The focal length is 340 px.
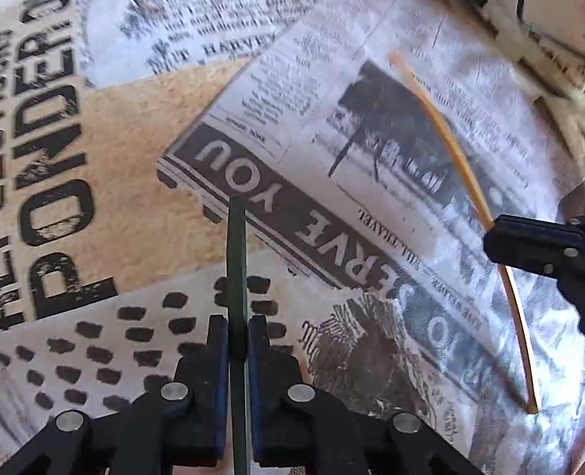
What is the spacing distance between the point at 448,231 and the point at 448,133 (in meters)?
0.067

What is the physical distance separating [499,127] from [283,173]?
188 millimetres

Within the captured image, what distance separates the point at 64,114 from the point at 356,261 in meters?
0.165

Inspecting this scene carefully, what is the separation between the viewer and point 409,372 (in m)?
0.147

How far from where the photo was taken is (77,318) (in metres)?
0.116

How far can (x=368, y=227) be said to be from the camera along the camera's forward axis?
159 millimetres

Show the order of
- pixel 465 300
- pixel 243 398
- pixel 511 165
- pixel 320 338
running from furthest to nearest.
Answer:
pixel 511 165 > pixel 465 300 > pixel 320 338 > pixel 243 398

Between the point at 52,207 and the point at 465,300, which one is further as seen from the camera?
the point at 465,300

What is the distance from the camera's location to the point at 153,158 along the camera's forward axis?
14.4 centimetres

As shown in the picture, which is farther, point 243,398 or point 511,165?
point 511,165

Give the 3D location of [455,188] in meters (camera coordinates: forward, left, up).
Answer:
(0.184, -0.098, 0.029)

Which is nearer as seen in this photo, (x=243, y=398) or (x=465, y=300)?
(x=243, y=398)

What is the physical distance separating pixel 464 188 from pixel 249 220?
5.21 inches

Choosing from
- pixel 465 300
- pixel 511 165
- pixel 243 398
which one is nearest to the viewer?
pixel 243 398

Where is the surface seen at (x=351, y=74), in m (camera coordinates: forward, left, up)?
(0.189, -0.039, 0.099)

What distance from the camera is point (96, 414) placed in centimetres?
10.8

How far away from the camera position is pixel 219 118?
0.158 meters

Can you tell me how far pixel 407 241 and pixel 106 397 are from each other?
0.508 feet

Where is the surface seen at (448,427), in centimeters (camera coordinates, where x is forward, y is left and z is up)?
(14.5, -8.7, -9.8)

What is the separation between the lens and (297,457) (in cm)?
6.7

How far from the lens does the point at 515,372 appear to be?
16.6 cm

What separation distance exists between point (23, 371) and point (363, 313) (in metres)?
0.155

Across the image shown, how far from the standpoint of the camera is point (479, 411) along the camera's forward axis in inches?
6.00
